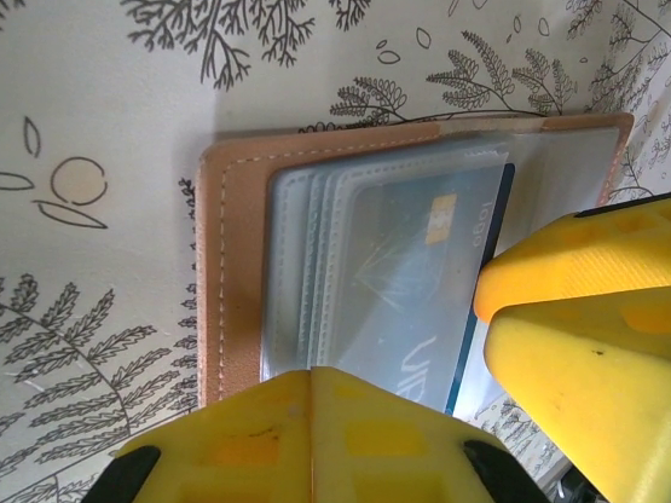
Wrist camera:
Prompt: How far in front of the end effector tip, along its axis, is the blue-teal card at (421, 255), in m? Round it.
Response: 0.02

Prompt: Looking down from my wrist, is the blue-teal card at (421, 255) off to my left?
Response: No.

Prompt: wrist cam: the blue-teal card at (421, 255) above or below the jaws' center line, how far
Measure in m. Round it. Use signs: + is up.
Response: +0.02

